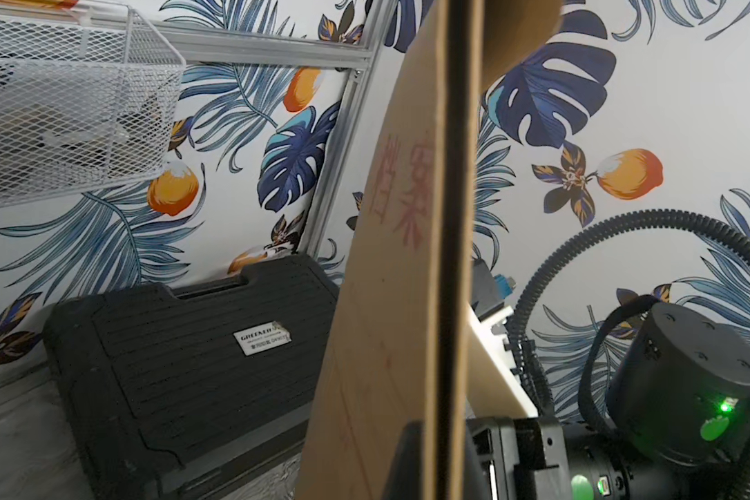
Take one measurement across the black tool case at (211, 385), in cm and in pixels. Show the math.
True span ~ 25.6 cm
Edges: (180, 289), (244, 483)
Apparent span = sqrt((244 - 180)**2 + (483 - 289)**2) = 204 px
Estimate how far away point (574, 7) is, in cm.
69.4
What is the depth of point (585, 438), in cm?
23.9
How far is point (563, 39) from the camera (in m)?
0.710
